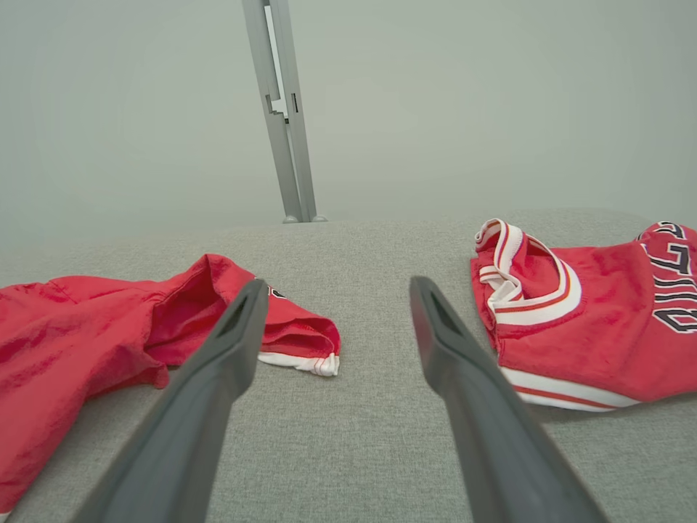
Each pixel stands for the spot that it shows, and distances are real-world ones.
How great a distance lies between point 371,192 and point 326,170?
10.8 cm

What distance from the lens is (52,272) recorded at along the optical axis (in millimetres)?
446

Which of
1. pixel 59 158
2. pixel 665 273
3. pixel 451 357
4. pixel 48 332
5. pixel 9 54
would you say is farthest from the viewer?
pixel 59 158

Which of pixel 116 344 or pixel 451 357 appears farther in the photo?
pixel 116 344

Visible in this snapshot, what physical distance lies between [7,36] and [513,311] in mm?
1017

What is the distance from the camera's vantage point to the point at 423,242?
43.3cm

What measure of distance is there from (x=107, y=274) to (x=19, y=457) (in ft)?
0.843

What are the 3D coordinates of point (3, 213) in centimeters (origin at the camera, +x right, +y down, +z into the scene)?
(-91.4, -12.7, 87.0)

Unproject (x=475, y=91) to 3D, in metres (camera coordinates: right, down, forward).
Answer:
(0.228, -0.306, 0.658)

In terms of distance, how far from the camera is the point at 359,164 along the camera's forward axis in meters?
0.747

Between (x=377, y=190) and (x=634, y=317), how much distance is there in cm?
57.0

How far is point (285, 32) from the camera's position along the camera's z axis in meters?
0.626

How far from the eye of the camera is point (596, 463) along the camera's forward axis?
0.709 feet

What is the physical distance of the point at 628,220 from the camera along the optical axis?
0.471 meters

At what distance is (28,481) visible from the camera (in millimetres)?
212

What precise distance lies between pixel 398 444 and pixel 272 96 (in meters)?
0.662

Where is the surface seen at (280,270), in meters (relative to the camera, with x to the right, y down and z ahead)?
(-0.076, 0.010, 0.398)

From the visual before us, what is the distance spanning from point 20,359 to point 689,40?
1000 millimetres

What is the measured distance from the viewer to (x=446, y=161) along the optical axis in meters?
0.731

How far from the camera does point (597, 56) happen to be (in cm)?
61.7

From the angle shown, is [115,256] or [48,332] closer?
[48,332]

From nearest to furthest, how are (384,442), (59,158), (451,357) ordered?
(451,357) < (384,442) < (59,158)

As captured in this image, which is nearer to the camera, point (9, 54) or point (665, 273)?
point (665, 273)
